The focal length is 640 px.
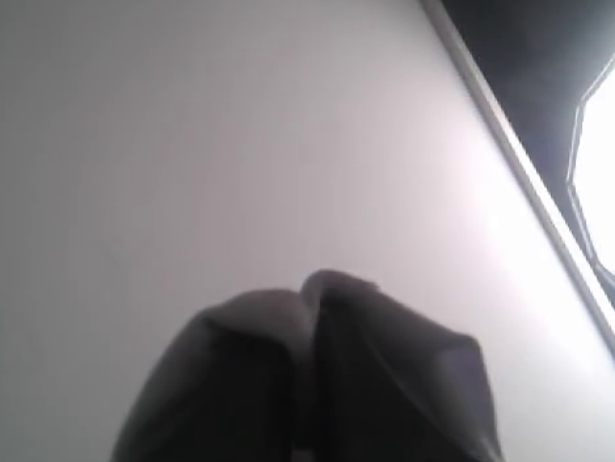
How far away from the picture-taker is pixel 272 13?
1.222m

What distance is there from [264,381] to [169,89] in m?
0.918

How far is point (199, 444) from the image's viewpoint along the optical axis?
0.074 m

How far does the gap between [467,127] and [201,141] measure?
31.18 inches

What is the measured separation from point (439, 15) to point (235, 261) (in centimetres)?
113.0

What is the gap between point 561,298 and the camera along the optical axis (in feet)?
4.768

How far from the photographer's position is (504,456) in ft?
3.695

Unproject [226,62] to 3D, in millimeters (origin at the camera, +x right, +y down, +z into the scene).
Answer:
(-137, -284, 1066)

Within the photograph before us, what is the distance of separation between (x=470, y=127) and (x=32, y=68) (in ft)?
3.394

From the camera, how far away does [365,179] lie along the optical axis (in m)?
1.180

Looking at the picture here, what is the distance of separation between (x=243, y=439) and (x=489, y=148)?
1.550 meters

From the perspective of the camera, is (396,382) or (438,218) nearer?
(396,382)

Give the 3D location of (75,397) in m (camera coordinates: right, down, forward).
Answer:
(-0.241, 0.171, 0.689)

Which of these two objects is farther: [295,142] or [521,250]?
[521,250]

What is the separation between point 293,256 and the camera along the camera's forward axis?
97.6cm

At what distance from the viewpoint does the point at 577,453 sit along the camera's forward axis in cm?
126.1

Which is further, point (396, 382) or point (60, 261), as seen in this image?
point (60, 261)

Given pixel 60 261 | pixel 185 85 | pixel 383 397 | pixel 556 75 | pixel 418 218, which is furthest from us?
pixel 556 75

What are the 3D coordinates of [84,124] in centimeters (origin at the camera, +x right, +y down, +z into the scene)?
(-29.1, -13.9, 83.1)

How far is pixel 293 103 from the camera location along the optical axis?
1140 mm

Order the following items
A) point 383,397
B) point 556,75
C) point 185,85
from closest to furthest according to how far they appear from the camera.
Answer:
point 383,397, point 185,85, point 556,75

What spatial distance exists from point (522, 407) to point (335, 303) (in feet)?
3.940

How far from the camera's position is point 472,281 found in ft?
4.155
